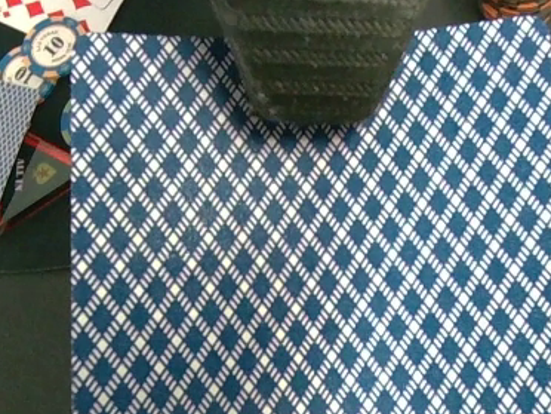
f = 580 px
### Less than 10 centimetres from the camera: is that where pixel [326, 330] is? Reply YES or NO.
YES.

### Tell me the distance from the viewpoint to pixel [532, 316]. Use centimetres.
7.0 centimetres.

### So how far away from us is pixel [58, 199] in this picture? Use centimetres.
33.7 centimetres.

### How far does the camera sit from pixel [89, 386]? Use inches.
2.8 inches.

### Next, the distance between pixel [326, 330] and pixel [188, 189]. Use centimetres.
2.5 centimetres.

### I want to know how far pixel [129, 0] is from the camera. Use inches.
14.2 inches.

